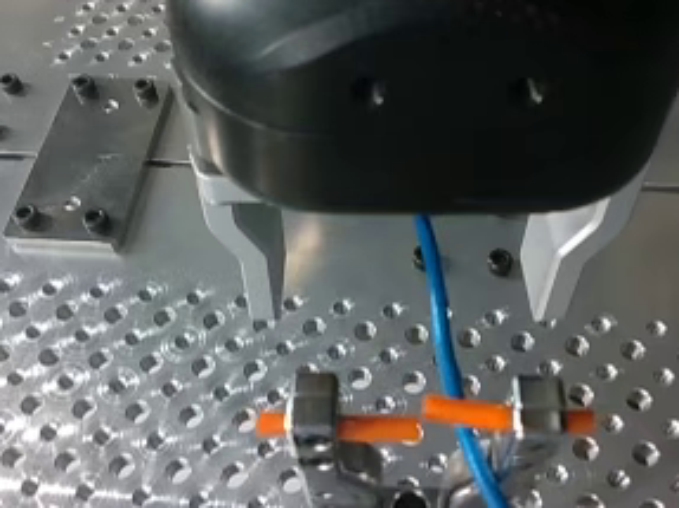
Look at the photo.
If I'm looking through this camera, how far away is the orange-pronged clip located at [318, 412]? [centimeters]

Roughly 8.2 centimeters.

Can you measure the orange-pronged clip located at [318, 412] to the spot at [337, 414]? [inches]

It's about 0.1 inches.

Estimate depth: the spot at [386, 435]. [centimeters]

Around 8.5 centimeters.

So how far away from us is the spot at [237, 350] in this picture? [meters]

The camera is 0.277 meters from the spot at [237, 350].

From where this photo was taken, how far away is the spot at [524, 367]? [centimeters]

Somewhere near 26.6 centimeters.

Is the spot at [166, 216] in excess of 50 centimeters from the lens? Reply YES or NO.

NO

